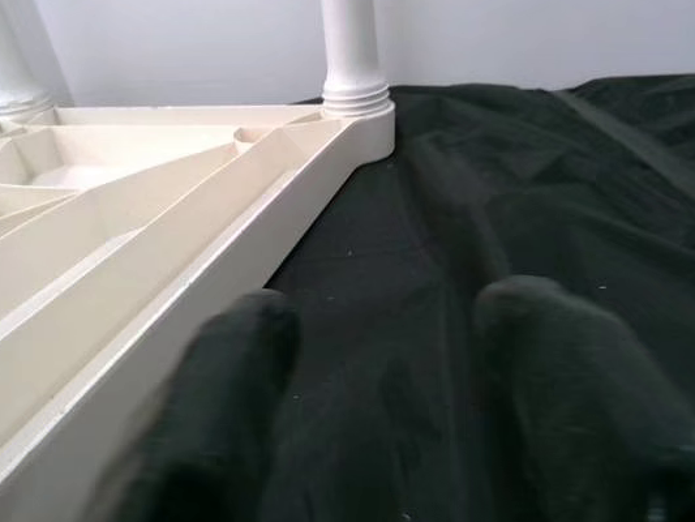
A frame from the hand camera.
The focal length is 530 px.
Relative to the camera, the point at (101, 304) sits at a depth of 19 cm.
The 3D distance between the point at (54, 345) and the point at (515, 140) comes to 29 cm.
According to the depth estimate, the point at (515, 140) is 35 cm from the camera.
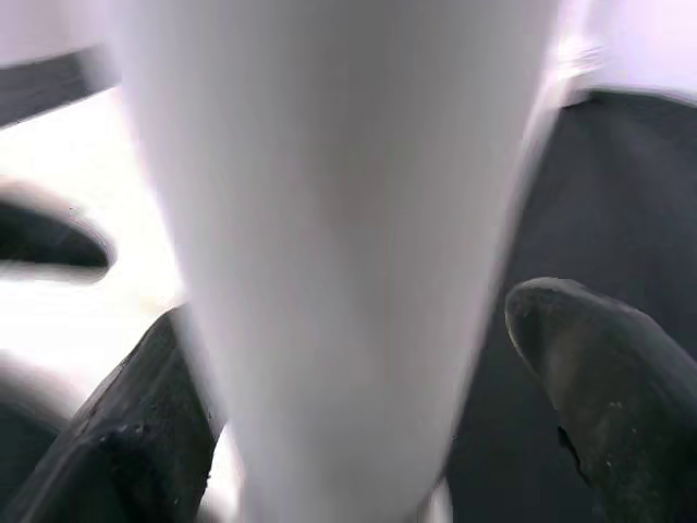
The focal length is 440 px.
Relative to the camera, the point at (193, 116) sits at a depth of 5 cm.
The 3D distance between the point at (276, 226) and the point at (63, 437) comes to 4 cm.
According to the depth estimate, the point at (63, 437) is 6 cm from the camera.
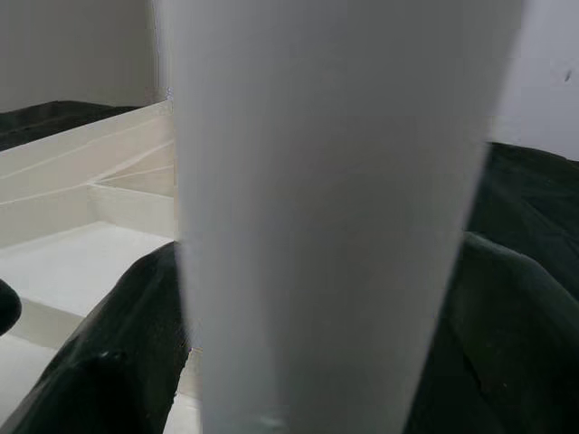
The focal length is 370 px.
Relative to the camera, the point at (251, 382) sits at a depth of 6 cm.
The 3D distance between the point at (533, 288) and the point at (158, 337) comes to 7 cm.
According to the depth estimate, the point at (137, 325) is 6 cm from the camera.
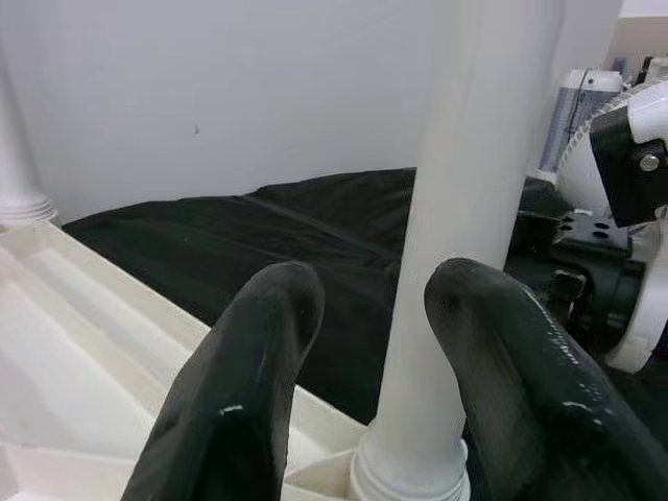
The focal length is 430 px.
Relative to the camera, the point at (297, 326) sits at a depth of 8 cm.
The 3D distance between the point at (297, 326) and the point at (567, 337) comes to 5 cm.
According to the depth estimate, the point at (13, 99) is 39 cm from the camera.
